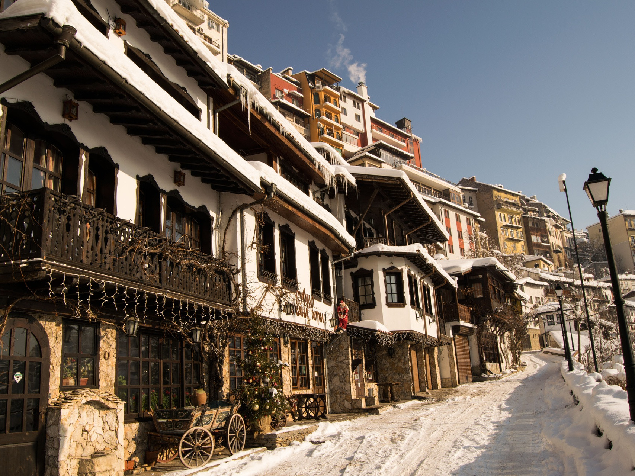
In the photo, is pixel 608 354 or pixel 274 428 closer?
pixel 274 428

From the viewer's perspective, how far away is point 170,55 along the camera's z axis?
499 inches

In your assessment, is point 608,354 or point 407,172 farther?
point 407,172

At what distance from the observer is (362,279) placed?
23.2 metres

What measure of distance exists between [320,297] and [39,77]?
12142 mm

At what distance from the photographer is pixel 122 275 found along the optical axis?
8.36m

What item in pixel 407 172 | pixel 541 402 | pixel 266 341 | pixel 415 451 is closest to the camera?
pixel 415 451

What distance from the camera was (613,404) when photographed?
8221 millimetres

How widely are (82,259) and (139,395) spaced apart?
385cm

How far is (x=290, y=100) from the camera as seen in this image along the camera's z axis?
226ft

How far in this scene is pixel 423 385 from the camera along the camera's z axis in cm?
2655

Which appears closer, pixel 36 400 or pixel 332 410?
pixel 36 400

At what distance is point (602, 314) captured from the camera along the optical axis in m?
52.0

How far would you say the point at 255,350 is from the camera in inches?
495

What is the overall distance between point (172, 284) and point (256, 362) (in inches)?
134

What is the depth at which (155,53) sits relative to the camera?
12.1m

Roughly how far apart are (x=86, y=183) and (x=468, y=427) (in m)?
10.4

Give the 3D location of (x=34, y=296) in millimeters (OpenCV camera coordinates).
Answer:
(-4106, 850, 7488)

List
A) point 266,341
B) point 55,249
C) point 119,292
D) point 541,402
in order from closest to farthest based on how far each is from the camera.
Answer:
1. point 55,249
2. point 119,292
3. point 266,341
4. point 541,402

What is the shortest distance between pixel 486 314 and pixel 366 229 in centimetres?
1512

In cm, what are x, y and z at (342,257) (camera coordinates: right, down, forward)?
(101, 79, 2120)

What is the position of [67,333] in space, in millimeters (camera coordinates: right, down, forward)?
(-4194, 1604, 8662)

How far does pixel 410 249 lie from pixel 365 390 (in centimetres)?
663
